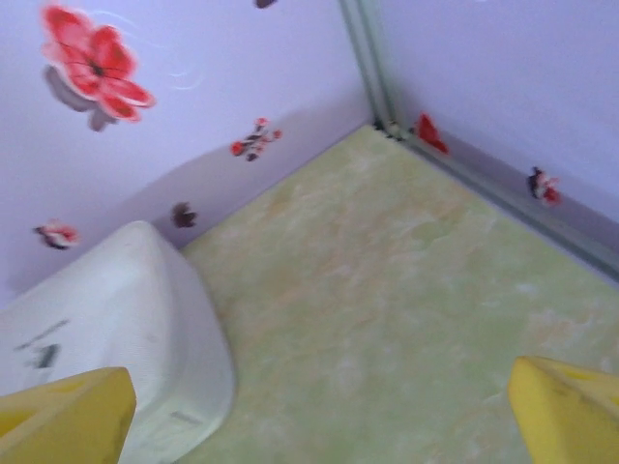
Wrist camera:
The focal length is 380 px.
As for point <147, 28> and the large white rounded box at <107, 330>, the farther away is point <147, 28>.
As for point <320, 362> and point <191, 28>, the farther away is point <191, 28>.
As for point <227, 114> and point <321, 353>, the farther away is point <227, 114>.
